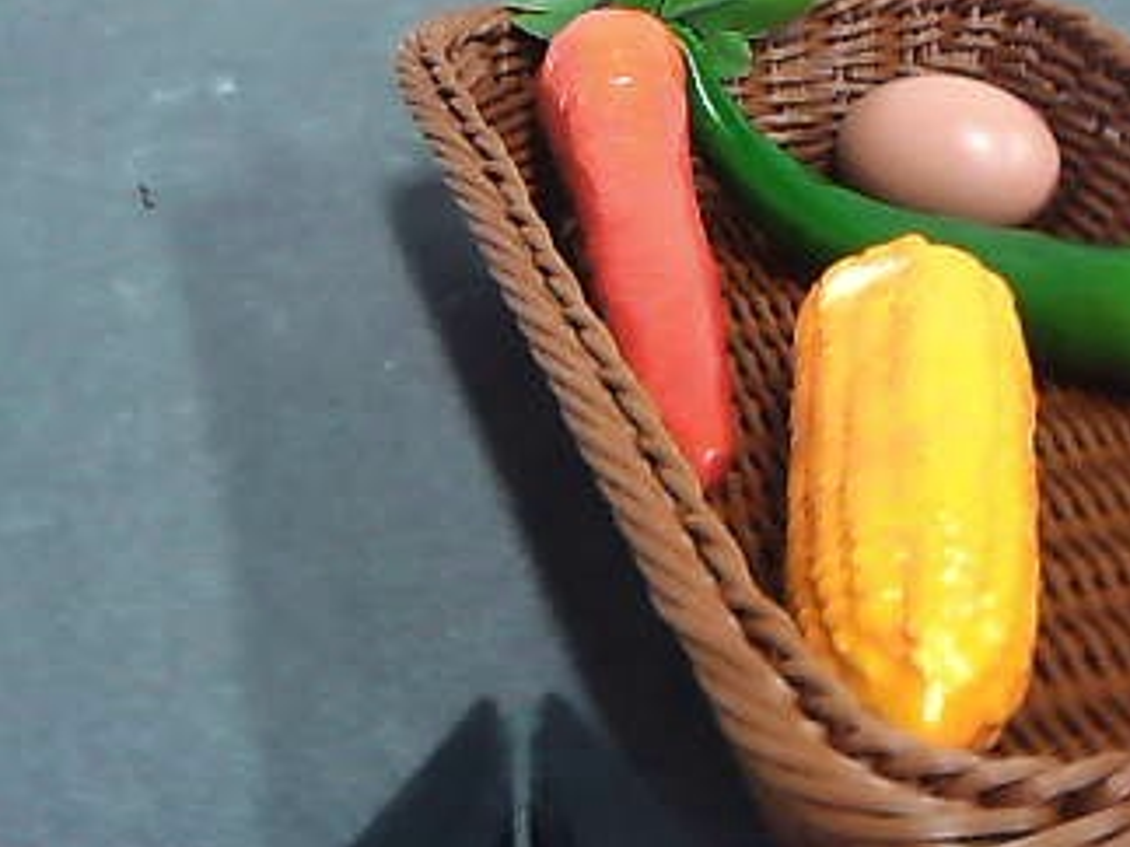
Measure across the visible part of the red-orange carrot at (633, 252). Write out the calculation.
Real size ≈ 2.9 cm
Edges: (585, 261), (709, 240)
Apparent size = √((709 - 585)² + (261 - 240)²) = 126 px
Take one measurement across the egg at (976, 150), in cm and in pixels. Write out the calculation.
Real size ≈ 5.7 cm
Edges: (841, 123), (1057, 167)
Apparent size = √((1057 - 841)² + (167 - 123)²) = 220 px
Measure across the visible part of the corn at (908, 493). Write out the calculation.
Real size ≈ 4.3 cm
Edges: (788, 493), (1040, 493)
Apparent size = 1040 - 788 = 252 px
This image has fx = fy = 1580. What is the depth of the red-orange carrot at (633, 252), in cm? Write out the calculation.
Distance from the camera = focal length · real size / apparent size = 1580 · 2.9 / 126 = 36.4 cm
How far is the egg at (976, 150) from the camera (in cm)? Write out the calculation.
Distance from the camera = focal length · real size / apparent size = 1580 · 5.7 / 220 = 40.9 cm
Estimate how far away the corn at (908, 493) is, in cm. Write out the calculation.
Distance from the camera = focal length · real size / apparent size = 1580 · 4.3 / 252 = 27.0 cm
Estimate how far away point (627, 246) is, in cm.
35.3
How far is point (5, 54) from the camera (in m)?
0.56
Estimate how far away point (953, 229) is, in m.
0.38
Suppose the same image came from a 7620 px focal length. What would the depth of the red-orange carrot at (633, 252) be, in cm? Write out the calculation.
Distance from the camera = focal length · real size / apparent size = 7620 · 2.9 / 126 = 175.4 cm
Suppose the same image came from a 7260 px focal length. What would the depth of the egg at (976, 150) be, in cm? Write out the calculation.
Distance from the camera = focal length · real size / apparent size = 7260 · 5.7 / 220 = 188.1 cm
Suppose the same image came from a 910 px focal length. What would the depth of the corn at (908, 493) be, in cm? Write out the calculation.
Distance from the camera = focal length · real size / apparent size = 910 · 4.3 / 252 = 15.5 cm
